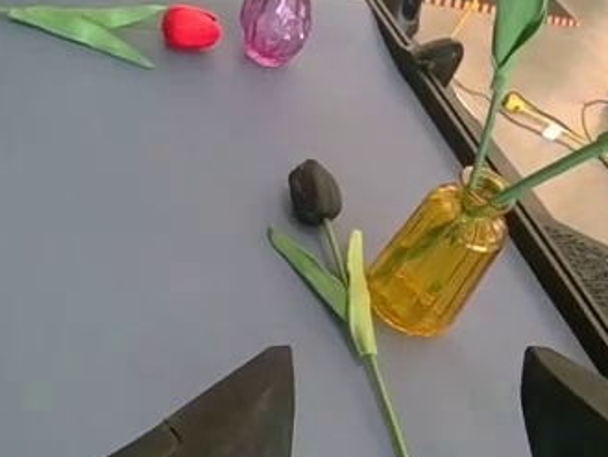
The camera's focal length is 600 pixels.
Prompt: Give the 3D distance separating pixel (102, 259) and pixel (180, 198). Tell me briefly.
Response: In the real scene, pixel (102, 259) and pixel (180, 198) are separated by 7.2 cm, point to point.

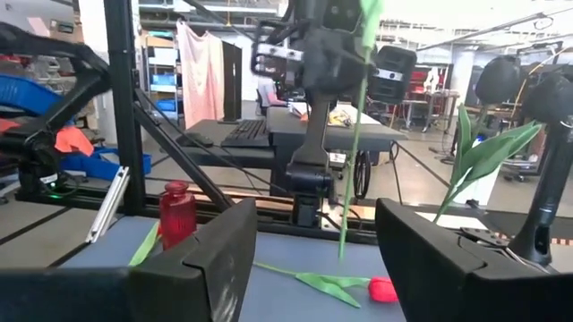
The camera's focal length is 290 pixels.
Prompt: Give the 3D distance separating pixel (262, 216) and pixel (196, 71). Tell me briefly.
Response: In the real scene, pixel (262, 216) and pixel (196, 71) are separated by 346.1 cm, point to point.

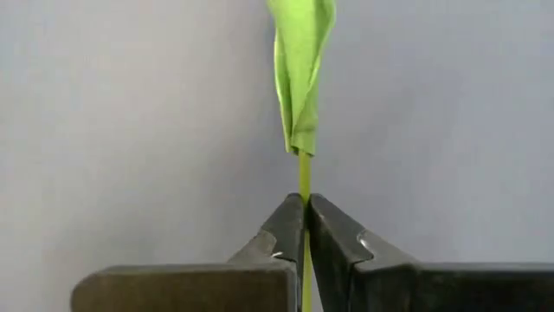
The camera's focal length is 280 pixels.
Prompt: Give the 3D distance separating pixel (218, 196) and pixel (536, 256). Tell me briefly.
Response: In the real scene, pixel (218, 196) and pixel (536, 256) are separated by 21.0 cm, point to point.

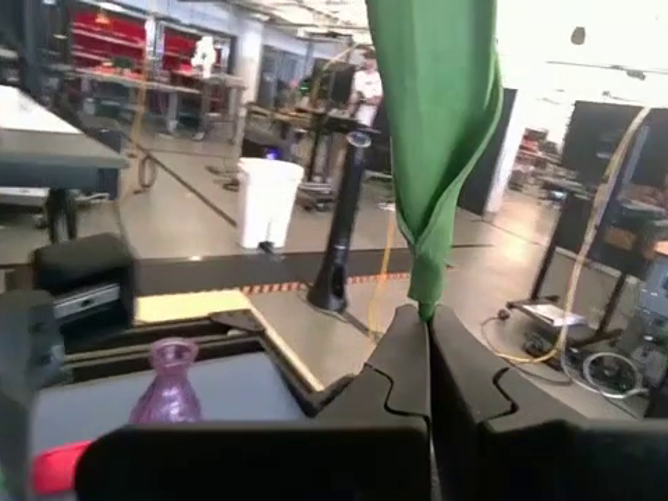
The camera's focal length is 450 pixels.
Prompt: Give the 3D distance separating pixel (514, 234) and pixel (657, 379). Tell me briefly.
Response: In the real scene, pixel (514, 234) and pixel (657, 379) are separated by 281.0 cm, point to point.

